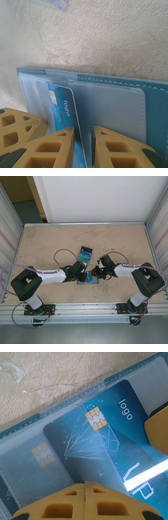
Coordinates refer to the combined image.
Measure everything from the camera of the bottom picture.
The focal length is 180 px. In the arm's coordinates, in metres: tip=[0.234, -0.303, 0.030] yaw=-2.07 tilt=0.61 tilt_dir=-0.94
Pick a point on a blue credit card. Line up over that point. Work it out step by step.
Blue credit card: at (117, 430)
Going straight down, the gripper lands at: (77, 484)
Error right in the picture ≈ 0.018 m
Error up in the picture ≈ 0.032 m
Picture right, in the arm's axes = (cos(yaw), sin(yaw)) = (cos(-2.07), sin(-2.07)) = (-0.479, -0.878)
Picture up, in the arm's axes = (-sin(yaw), cos(yaw)) = (0.878, -0.479)
Move = error right × picture right + error up × picture up = 0.018 × (-0.479, -0.878) + 0.032 × (0.878, -0.479) = (0.019, -0.031) m
Goal = tip + move = (0.234, -0.303) + (0.019, -0.031) = (0.253, -0.334) m
Length of the move = √(0.019² + (-0.031)²) = 0.036 m
Lined up to begin with (within 0.02 m)? 0.036 ≥ 0.02, so no
